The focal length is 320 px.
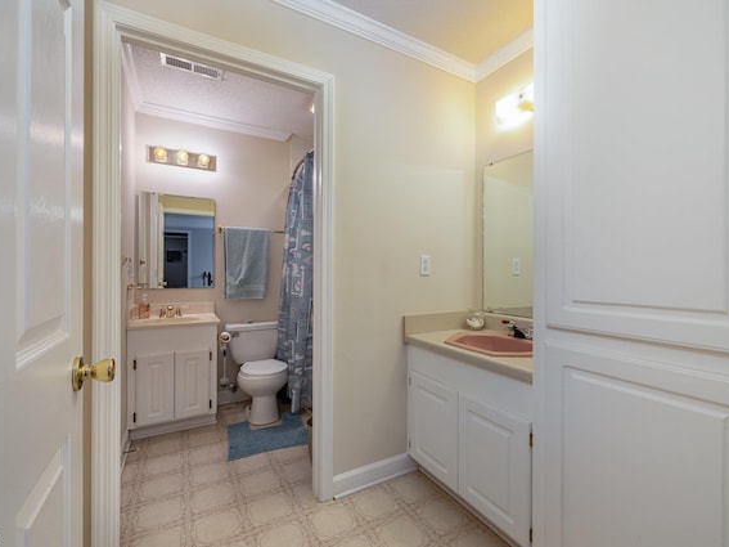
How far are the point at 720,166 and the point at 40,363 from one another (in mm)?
1378

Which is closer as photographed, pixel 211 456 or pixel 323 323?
pixel 323 323

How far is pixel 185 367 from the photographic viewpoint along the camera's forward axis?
2535mm

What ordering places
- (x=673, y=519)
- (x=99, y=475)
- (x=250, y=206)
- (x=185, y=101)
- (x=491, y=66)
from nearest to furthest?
(x=673, y=519) < (x=99, y=475) < (x=491, y=66) < (x=185, y=101) < (x=250, y=206)

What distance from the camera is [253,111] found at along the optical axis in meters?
2.83

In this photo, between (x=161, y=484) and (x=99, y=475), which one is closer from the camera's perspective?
(x=99, y=475)

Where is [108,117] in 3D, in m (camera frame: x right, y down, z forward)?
(-0.99, -0.60, 1.28)

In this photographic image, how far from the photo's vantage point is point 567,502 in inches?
39.3

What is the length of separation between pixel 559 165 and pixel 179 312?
2974mm

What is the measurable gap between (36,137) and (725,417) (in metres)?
1.44

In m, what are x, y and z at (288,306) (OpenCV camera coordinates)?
(-0.69, 0.31, 2.99)

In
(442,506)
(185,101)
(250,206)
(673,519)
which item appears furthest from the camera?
(250,206)

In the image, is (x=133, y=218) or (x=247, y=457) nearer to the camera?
(x=247, y=457)

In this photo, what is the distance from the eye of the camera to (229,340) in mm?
2881

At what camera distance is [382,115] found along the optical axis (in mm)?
1891

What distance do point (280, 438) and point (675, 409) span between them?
2.33 meters

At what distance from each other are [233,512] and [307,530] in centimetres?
42

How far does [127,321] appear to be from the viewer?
2.44 metres

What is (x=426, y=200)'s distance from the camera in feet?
6.68

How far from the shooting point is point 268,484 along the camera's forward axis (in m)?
1.88

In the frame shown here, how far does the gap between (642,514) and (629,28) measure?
129 centimetres

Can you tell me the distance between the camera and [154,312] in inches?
112

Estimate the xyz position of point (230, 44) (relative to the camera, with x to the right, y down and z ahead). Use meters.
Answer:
(-0.61, -1.04, 1.49)
